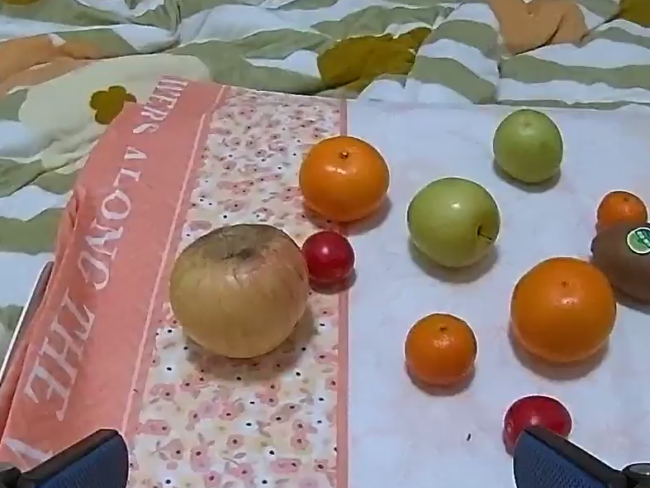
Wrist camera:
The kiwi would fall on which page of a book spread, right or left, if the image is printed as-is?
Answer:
right
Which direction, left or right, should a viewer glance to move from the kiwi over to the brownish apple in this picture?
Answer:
left
